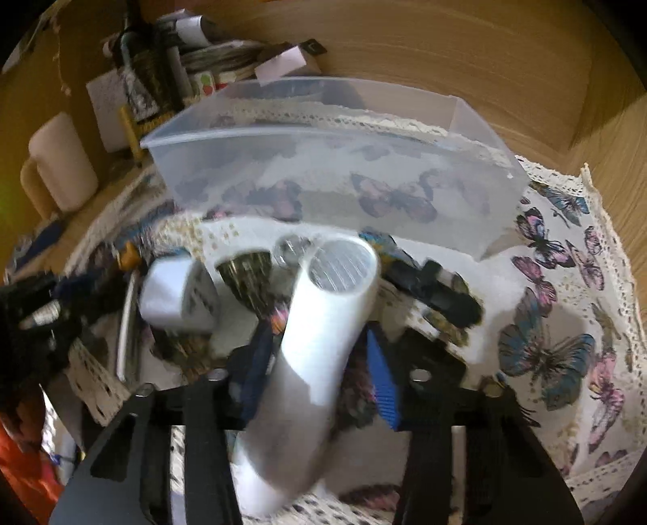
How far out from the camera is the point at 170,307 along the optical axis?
102 mm

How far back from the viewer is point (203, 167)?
14.9cm

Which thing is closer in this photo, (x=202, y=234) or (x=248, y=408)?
(x=248, y=408)

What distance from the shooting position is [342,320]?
0.100 meters

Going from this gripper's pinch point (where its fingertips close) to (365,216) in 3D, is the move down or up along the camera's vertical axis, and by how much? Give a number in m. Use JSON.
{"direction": "up", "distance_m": 0.070}

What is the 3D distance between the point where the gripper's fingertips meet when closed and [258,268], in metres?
0.049

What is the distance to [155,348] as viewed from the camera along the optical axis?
12.3 cm

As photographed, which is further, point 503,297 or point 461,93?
point 461,93

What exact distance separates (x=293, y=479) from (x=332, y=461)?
25 mm

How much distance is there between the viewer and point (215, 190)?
166 mm

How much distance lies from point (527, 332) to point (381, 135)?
0.504 feet

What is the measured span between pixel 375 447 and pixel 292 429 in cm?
4.5

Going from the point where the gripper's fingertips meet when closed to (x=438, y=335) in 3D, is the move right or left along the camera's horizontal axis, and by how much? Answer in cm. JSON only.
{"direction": "right", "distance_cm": 6.7}

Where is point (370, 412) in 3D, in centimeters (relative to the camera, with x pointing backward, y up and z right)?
(-10.3, -7.0, 2.6)

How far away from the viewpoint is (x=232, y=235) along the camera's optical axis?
0.565 feet

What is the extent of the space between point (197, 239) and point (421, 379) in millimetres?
170

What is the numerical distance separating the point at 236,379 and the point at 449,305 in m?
0.117

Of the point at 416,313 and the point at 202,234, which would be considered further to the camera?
the point at 202,234

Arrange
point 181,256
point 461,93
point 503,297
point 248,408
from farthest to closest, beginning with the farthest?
1. point 461,93
2. point 181,256
3. point 503,297
4. point 248,408

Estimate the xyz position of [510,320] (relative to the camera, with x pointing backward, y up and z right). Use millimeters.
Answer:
(-125, -35, 126)

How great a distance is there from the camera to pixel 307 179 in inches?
5.60

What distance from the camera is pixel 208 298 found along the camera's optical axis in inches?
4.91

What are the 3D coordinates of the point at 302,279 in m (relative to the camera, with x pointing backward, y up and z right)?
(-0.112, -0.005, -0.007)

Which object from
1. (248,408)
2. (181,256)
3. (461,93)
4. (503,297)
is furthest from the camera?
(461,93)

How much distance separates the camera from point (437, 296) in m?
0.131

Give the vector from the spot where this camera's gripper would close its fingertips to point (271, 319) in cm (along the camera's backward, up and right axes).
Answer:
(-0.7, 0.8, -2.7)

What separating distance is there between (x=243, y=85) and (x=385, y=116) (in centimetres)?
17.0
